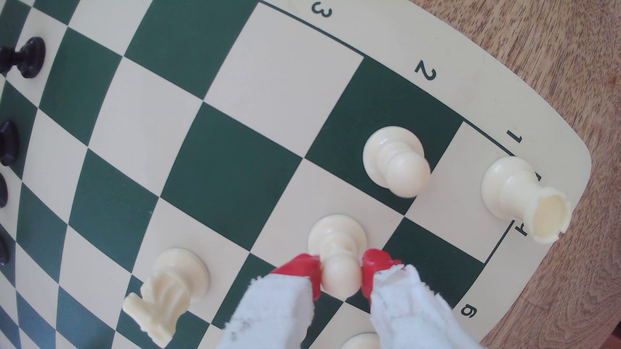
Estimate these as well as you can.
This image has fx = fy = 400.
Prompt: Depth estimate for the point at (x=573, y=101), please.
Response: 117 millimetres

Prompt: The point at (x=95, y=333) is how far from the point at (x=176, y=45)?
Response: 136 millimetres

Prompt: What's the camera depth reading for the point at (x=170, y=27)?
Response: 115 millimetres

